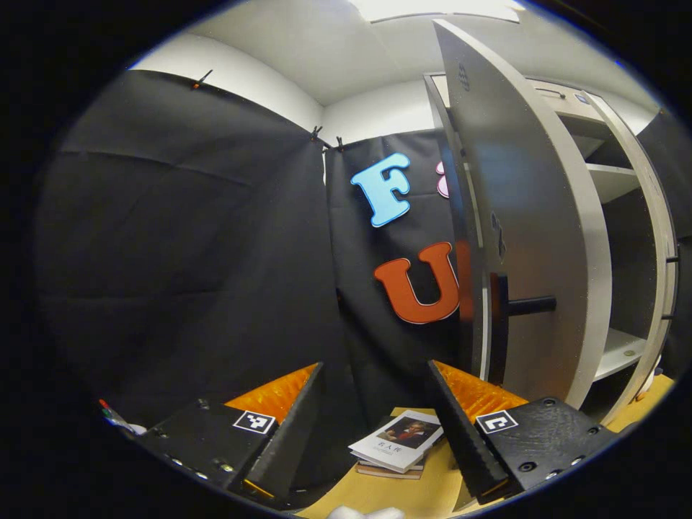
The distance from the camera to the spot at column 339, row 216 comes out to 39.6 inches.
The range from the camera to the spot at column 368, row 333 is 38.3 inches.
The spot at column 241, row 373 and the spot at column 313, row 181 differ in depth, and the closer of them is the spot at column 241, row 373.
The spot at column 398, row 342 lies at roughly 36.8 inches from the camera.
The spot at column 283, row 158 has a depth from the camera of 30.5 inches.
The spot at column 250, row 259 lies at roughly 25.7 inches from the camera.
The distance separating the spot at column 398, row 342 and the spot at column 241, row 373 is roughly 26.1 inches.
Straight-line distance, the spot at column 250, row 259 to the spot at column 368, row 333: 24.3 inches.
